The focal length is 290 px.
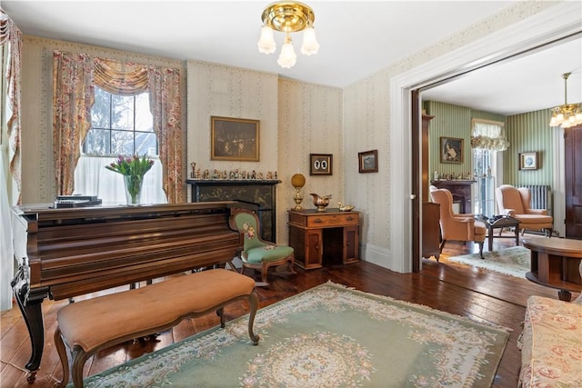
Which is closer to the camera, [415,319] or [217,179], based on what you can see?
[415,319]

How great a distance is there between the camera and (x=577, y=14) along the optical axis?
90.1 inches

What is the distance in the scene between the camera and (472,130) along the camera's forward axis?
6.97m

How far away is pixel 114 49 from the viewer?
3678 mm

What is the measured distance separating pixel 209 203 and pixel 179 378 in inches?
49.7

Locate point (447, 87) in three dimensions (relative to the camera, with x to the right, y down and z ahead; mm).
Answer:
(2949, -2000, 5473)

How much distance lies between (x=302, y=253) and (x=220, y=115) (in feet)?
7.55

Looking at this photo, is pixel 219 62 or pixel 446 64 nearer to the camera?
pixel 446 64

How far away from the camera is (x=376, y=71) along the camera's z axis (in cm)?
436

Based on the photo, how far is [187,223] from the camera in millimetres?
2373

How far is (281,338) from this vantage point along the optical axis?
2225 mm

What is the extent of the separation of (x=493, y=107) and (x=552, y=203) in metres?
2.69

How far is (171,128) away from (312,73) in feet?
7.36

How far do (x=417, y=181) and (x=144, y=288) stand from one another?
3.54m

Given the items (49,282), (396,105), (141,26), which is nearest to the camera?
(49,282)

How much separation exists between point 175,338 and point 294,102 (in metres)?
3.79

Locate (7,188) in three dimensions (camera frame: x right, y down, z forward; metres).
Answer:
(-2.73, -0.05, 2.80)

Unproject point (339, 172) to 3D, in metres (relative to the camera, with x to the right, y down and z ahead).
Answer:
(0.87, -0.39, 5.21)

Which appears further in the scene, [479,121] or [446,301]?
[479,121]

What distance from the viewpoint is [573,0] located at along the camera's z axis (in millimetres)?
2289

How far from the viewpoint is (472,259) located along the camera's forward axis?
4.57 m

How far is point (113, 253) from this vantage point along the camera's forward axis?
6.13ft

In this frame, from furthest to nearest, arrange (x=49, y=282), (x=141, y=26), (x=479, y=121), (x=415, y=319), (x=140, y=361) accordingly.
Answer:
(x=479, y=121)
(x=141, y=26)
(x=415, y=319)
(x=140, y=361)
(x=49, y=282)
